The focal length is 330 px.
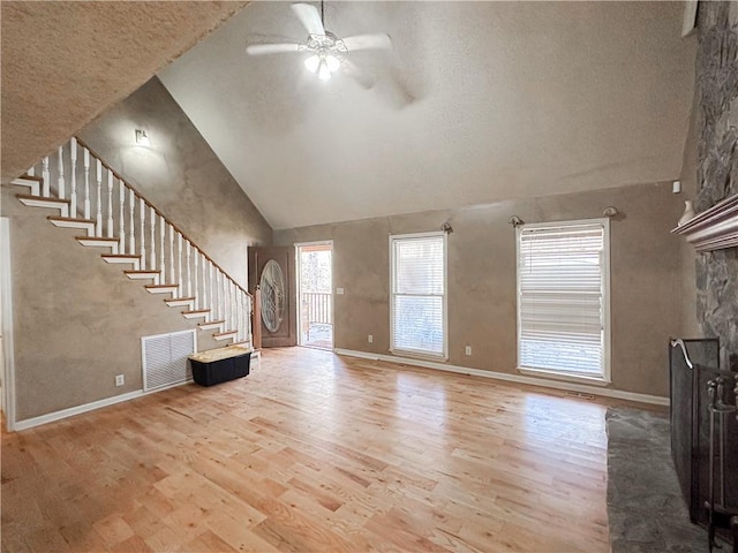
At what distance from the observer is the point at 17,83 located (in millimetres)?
1435

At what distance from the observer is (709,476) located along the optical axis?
1.65m

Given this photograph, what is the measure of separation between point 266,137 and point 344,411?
13.2 ft

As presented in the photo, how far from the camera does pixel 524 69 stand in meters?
3.04

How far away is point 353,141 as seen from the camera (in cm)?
441

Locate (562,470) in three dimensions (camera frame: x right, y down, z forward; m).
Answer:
(1.42, 1.43, 2.42)

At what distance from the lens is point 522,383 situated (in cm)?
430

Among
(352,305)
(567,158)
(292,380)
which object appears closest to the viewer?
(567,158)

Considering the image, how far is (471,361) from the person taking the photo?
4.71 meters

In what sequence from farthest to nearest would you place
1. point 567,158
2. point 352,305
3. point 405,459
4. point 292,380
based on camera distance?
point 352,305, point 292,380, point 567,158, point 405,459

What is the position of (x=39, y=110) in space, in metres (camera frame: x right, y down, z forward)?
(-1.70, -0.86, 1.70)

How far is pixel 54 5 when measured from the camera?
981 mm

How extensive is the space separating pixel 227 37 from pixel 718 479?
18.5 feet

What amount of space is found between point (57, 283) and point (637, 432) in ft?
18.5

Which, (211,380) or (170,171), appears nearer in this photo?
(211,380)

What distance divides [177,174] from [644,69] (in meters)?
6.04

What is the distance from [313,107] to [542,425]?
14.5 ft

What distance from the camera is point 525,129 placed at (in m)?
3.54

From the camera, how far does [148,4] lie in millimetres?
997

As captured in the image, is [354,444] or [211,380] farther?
[211,380]

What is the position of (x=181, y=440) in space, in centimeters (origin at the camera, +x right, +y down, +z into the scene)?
(-167, 146, 293)

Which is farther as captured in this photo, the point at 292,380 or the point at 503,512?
the point at 292,380

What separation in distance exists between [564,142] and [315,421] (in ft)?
12.8
